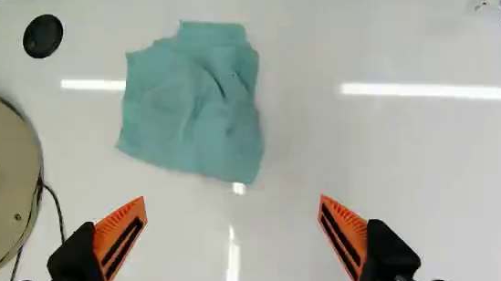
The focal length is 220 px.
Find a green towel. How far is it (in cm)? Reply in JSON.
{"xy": [191, 119], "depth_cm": 32.2}
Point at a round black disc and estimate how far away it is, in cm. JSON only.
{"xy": [43, 35], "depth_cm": 40.7}
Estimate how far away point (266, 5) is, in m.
0.359
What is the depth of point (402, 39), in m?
0.327
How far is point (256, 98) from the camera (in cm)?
34.8
